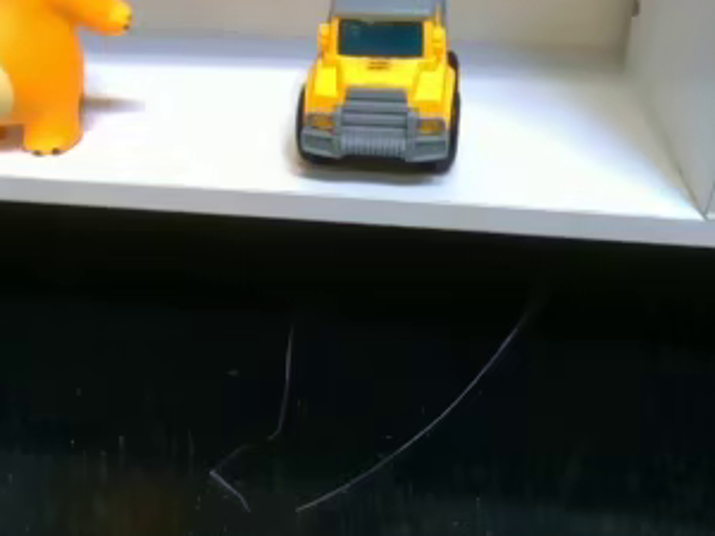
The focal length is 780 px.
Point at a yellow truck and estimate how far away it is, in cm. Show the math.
Pixel: (380, 86)
Opposite edges: (318, 55), (456, 65)
Apparent span = sqrt((456 - 318)**2 + (65 - 55)**2) = 138 px
Real span ~ 5.3 cm
Depth = focal length * real span / apparent span = 780 * 5.3 / 138 = 30.0 cm
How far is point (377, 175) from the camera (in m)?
0.31
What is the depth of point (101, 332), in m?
0.37
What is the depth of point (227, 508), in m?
0.28
